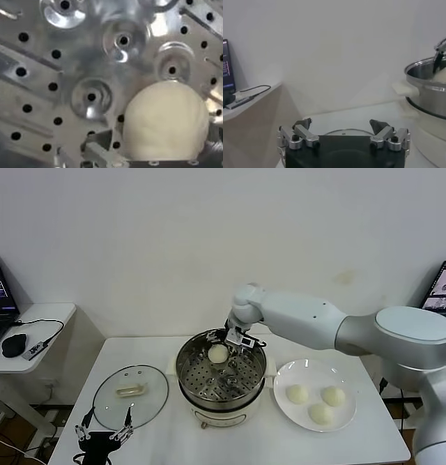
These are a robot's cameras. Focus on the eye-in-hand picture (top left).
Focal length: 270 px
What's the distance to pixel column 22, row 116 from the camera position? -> 21.9 centimeters
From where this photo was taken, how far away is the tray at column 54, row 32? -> 20.6 centimeters
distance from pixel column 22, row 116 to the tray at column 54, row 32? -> 6.8 centimeters
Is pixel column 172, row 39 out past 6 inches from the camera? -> Yes
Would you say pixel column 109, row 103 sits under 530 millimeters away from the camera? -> Yes
